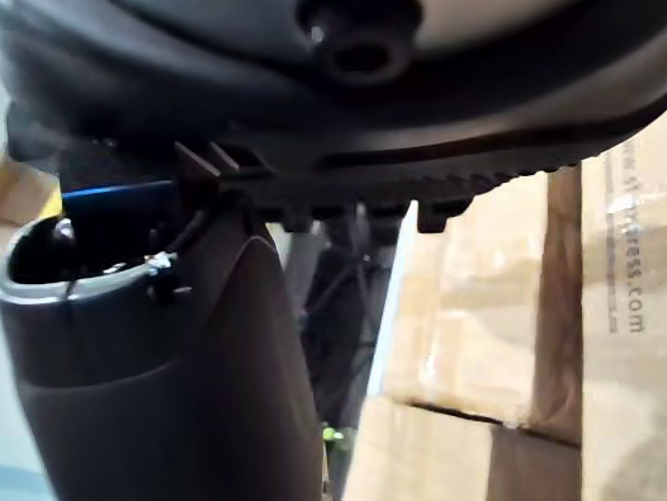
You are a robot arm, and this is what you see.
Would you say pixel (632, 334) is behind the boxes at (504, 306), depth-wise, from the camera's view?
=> nope
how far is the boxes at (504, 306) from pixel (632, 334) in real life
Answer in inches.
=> approx 2.1 in
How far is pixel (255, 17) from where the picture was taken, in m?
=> I'd say 0.050 m.
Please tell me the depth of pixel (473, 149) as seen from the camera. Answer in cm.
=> 6.8 cm from the camera.
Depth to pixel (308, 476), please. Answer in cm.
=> About 7.8 cm.
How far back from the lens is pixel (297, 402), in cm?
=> The camera is 7.6 cm from pixel (297, 402).
